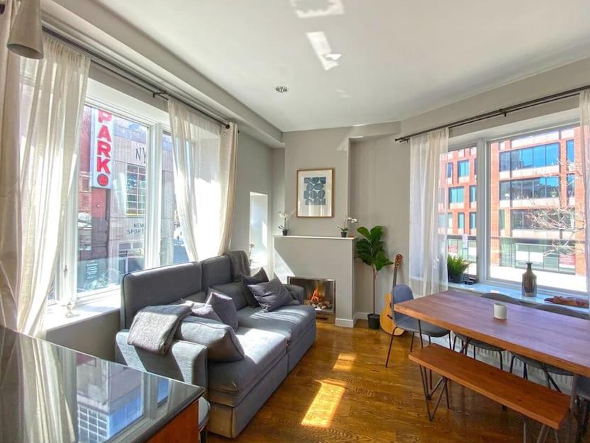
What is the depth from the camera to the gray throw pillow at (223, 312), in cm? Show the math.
Opposite edges: (208, 290), (238, 324)
Actual span parallel to the image plane: about 39.5 cm
Apparent span = sqrt((238 - 208)^2 + (324 - 290)^2) = 45 px
Focal length: about 270 px
Distance from the camera = focal length * actual span / apparent span = 270 * 39.5 / 45 = 237.0 cm
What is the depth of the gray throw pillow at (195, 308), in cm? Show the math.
Opposite edges: (172, 303), (215, 313)
Actual span parallel to the image plane: about 34.2 cm
Apparent span = sqrt((215 - 172)^2 + (313 - 303)^2) = 44 px
Distance from the camera = focal length * actual span / apparent span = 270 * 34.2 / 44 = 209.9 cm
